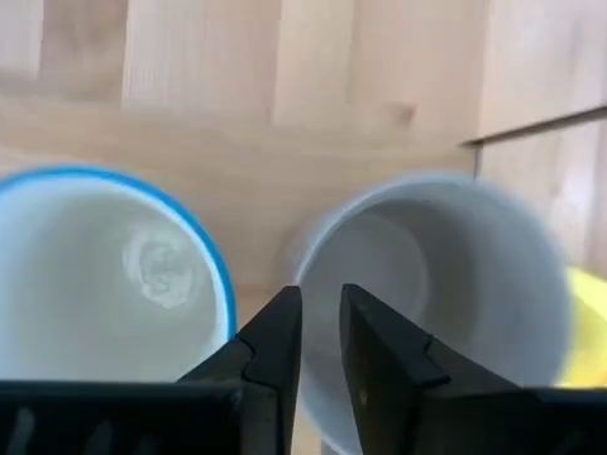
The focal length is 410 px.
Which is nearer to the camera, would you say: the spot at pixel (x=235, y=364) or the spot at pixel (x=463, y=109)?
The spot at pixel (x=235, y=364).
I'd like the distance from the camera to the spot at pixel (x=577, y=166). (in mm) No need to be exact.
Roughly 298 millimeters.
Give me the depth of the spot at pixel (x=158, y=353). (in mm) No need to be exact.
Roughly 206 millimeters.
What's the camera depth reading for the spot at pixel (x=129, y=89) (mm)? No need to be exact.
Roughly 246 millimeters.
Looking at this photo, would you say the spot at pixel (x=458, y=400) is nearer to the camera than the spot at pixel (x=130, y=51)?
Yes.
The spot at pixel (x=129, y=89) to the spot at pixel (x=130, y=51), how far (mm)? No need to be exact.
Roughly 24 millimeters.
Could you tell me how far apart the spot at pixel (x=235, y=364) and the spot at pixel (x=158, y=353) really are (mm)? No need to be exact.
Roughly 163 millimeters.
